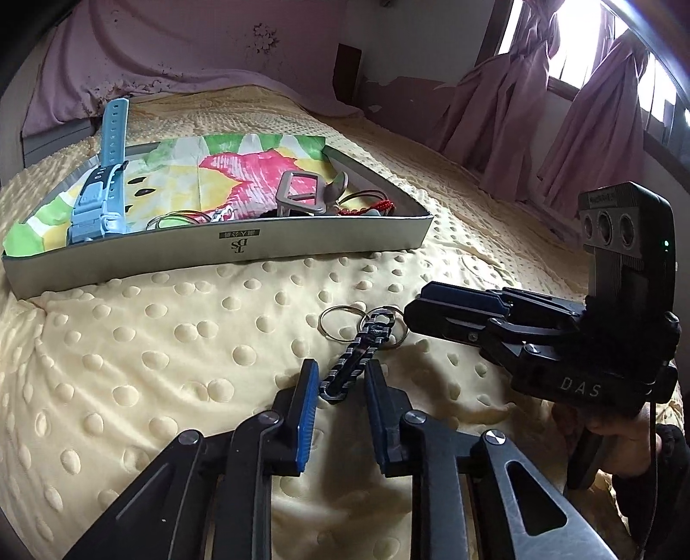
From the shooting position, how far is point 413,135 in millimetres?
1103

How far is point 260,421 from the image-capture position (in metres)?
0.073

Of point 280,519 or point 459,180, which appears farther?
point 459,180

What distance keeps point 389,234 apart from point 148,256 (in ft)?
0.544

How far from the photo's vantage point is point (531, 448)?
10.4cm

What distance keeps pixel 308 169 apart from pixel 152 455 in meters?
0.344

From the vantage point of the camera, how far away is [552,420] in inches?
4.80

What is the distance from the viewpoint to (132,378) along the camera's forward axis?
78 mm

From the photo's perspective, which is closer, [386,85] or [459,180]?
[459,180]

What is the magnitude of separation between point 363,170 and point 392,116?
4.176 ft

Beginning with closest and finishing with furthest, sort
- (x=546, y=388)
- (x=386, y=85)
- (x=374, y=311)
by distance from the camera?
1. (x=546, y=388)
2. (x=374, y=311)
3. (x=386, y=85)

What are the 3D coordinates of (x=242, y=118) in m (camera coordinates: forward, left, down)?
(0.548, 0.262, -0.484)

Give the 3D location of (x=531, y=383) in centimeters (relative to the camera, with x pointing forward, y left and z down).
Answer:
(8.0, -7.4, 3.2)

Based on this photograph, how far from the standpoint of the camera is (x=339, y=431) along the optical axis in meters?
0.096

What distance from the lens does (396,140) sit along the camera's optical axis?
97.6cm

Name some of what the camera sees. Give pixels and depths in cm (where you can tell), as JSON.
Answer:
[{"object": "small silvery clasp", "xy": [222, 213], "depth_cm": 19.2}, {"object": "grey buckle", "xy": [301, 194], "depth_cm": 18.3}, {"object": "shallow grey box", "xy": [268, 250], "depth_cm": 15.8}, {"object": "red cord", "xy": [362, 209]}, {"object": "yellow dotted blanket", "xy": [151, 344], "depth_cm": 9.3}, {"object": "keychain", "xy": [357, 357], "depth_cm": 12.5}]

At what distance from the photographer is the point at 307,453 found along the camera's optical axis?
0.230 feet

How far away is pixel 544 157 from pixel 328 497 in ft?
3.436
